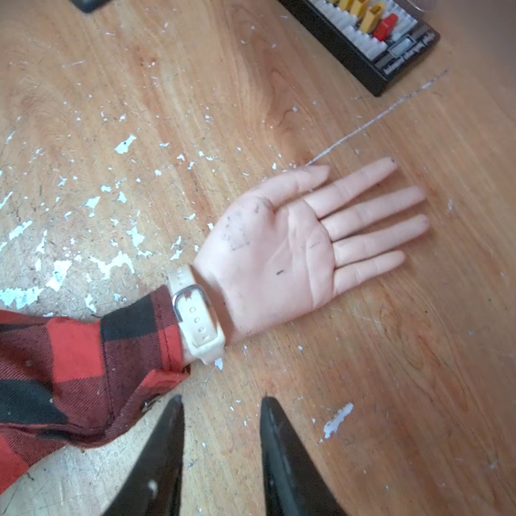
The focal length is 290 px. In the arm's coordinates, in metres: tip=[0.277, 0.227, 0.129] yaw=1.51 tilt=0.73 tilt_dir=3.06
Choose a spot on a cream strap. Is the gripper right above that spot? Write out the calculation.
Cream strap: pixel (202, 334)
Going straight down, the gripper lands at: (219, 373)
Gap right in the image ≈ -0.011 m
Gap up in the image ≈ 0.024 m
Image right, in the arm's axes = (cos(yaw), sin(yaw)) = (cos(1.51), sin(1.51)) = (0.061, 0.998)
Image up, in the arm's axes = (-sin(yaw), cos(yaw)) = (-0.998, 0.061)
Move = gap right * image right + gap up * image up = -0.011 * (0.061, 0.998) + 0.024 * (-0.998, 0.061) = (-0.025, -0.010) m
Target = tip + move = (0.277, 0.227) + (-0.025, -0.010) = (0.252, 0.217) m
Length of the move = sqrt((-0.025)^2 + (-0.010)^2) = 0.027 m
Lined up (within 0.02 m)? 0.027 >= 0.02, so no
